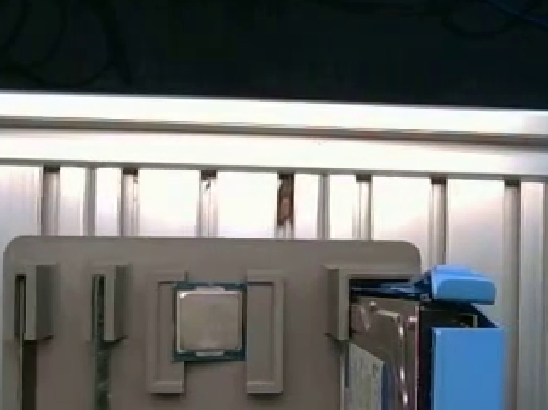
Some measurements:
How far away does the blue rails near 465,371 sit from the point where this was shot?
18.3 centimeters.

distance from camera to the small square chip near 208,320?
32.5 centimeters.

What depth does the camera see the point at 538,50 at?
122.8 centimeters.

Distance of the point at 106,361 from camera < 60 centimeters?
Yes.

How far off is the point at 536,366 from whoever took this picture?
34.3 centimeters.

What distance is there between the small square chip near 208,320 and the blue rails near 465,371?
16.6 centimeters.

